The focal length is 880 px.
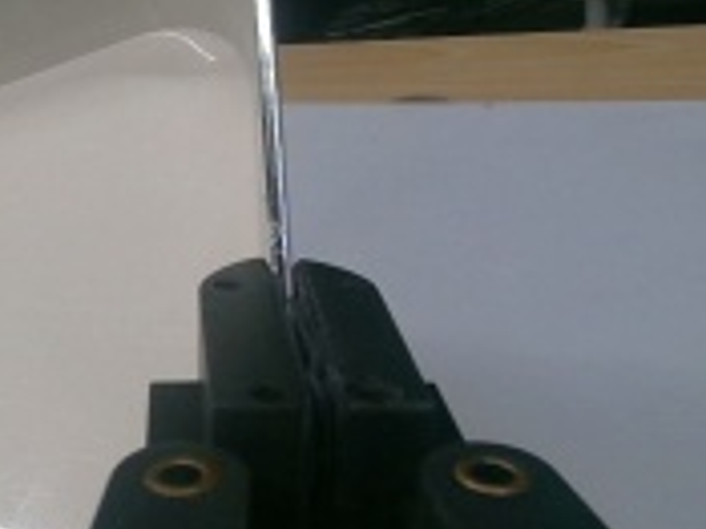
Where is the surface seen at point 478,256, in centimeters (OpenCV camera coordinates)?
(4.2, -0.3, 31.9)

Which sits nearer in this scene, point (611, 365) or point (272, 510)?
point (272, 510)

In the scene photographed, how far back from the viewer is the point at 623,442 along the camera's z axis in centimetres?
24.8

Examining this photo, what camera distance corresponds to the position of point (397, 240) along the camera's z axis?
33.4cm

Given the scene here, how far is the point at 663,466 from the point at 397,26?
70.40 inches

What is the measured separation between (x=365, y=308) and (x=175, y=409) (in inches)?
0.95

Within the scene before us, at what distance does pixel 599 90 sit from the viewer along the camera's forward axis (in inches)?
16.48

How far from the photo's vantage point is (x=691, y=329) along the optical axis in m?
0.276

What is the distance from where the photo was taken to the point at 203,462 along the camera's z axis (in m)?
0.071

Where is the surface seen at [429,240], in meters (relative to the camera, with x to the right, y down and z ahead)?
(0.026, -0.009, 0.330)

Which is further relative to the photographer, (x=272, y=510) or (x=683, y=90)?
(x=683, y=90)

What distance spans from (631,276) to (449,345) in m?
0.062

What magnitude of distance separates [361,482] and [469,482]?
0.011m

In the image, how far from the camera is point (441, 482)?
0.071m

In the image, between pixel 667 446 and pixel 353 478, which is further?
pixel 667 446

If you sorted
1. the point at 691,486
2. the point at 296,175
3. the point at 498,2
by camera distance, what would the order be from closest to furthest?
the point at 691,486 < the point at 296,175 < the point at 498,2

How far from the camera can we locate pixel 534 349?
280 millimetres

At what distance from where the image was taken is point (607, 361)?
0.890 feet

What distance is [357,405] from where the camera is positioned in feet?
0.254

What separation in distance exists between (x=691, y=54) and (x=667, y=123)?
89 millimetres

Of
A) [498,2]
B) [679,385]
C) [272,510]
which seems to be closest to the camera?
[272,510]

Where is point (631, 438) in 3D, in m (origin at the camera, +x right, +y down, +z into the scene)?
(0.073, 0.046, 0.249)

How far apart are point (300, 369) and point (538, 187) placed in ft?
0.884
